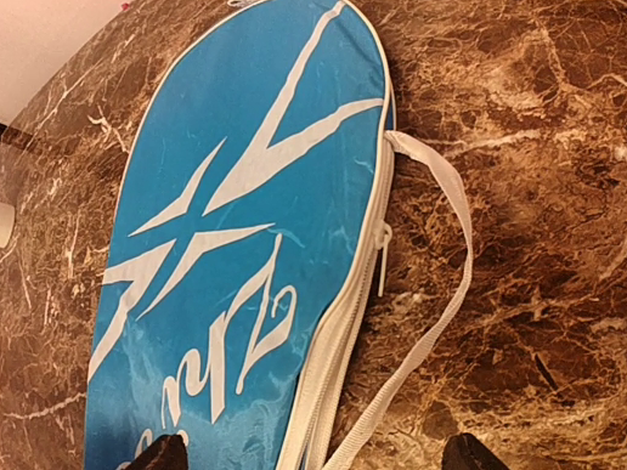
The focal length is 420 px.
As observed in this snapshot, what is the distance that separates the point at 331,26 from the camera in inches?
8.82

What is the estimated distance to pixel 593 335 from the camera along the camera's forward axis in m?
0.135

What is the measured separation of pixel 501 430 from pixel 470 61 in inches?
6.84

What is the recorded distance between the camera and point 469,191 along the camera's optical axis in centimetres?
17.7

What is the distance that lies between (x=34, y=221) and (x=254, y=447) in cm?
42.9

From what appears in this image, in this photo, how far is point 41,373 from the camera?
0.354m

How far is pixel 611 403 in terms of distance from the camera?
0.405 ft

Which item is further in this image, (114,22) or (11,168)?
(11,168)

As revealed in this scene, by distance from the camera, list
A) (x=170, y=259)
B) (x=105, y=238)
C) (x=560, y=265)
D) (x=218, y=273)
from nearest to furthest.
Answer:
1. (x=560, y=265)
2. (x=218, y=273)
3. (x=170, y=259)
4. (x=105, y=238)

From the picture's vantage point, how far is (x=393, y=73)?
0.213 m

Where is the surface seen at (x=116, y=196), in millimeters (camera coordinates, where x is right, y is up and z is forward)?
(-171, 34, 333)

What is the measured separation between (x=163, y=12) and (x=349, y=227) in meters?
0.354

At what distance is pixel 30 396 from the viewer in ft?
1.194

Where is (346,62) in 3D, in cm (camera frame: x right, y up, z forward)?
(1.8, 9.3, 21.1)

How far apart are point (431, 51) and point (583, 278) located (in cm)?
13.8

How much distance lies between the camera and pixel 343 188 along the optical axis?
19.3cm

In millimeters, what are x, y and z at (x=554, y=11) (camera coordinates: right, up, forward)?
(124, 116, 169)

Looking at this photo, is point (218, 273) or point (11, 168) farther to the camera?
point (11, 168)

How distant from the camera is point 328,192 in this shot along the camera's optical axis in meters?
0.198

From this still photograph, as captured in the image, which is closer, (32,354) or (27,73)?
(32,354)

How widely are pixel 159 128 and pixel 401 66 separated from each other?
18.1 centimetres

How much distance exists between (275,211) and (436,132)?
9.1cm

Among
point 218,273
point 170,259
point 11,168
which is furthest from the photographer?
point 11,168
